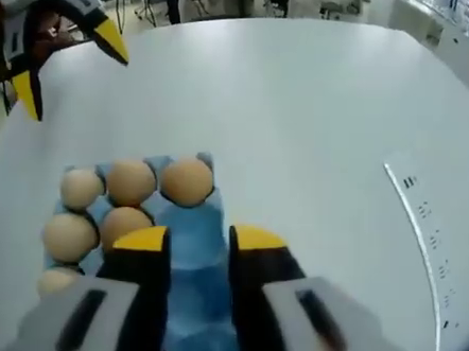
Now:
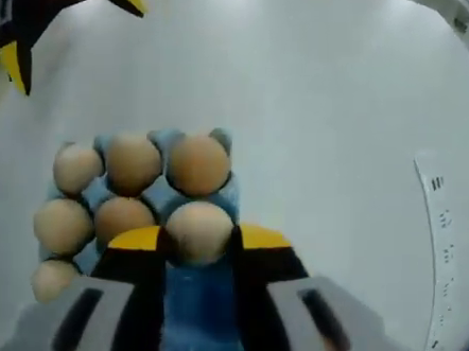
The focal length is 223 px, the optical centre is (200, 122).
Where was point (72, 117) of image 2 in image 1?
[71, 149]
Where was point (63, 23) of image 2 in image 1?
[56, 65]
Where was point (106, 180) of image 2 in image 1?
[108, 197]
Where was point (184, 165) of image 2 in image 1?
[175, 182]
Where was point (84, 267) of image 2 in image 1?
[88, 270]
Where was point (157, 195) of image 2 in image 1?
[154, 206]
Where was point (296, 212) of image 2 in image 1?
[275, 219]
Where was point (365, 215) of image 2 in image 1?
[341, 217]
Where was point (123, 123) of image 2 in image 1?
[118, 154]
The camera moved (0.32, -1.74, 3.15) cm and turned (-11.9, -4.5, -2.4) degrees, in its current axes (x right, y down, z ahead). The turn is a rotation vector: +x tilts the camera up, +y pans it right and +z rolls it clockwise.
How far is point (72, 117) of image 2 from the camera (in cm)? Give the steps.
In image 1: (71, 149)
Lens distortion: too large to triangulate
Depth ≈ 21.6 cm
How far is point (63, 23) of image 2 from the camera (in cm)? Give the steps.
In image 1: (56, 65)
Lens distortion: too large to triangulate
Depth ≈ 37.2 cm
